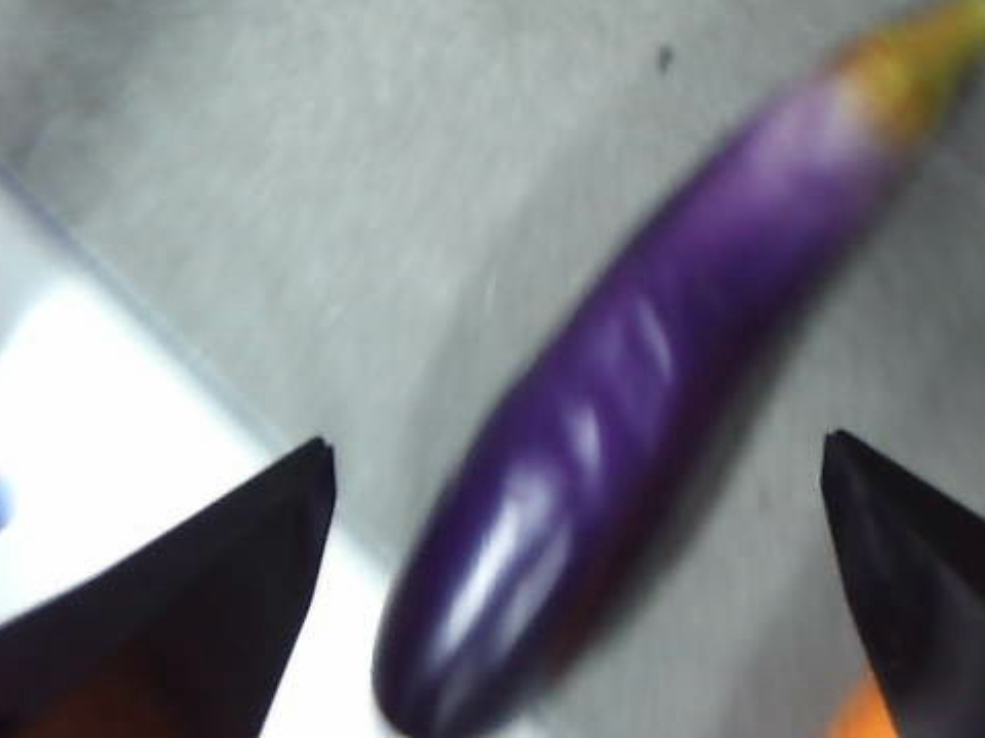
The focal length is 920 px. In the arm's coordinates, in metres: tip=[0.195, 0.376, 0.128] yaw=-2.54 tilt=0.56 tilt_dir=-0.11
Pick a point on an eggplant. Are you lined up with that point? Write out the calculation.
Eggplant: pixel (675, 371)
Where the gripper would land: (755, 373)
Gap right in the picture ≈ -0.015 m
Gap up in the picture ≈ 0.002 m
Picture right, in the arm's axes = (cos(yaw), sin(yaw)) = (cos(-2.54), sin(-2.54)) = (-0.824, -0.566)
Picture up, in the arm's axes = (-sin(yaw), cos(yaw)) = (0.566, -0.824)
Move = gap right × picture right + gap up × picture up = -0.015 × (-0.824, -0.566) + 0.002 × (0.566, -0.824) = (0.013, 0.007) m
Goal = tip + move = (0.195, 0.376) + (0.013, 0.007) = (0.208, 0.383) m
Distance to move = √(0.013² + 0.007²) = 0.015 m
Lined up (within 0.02 m)? 0.015 < 0.02, so yes
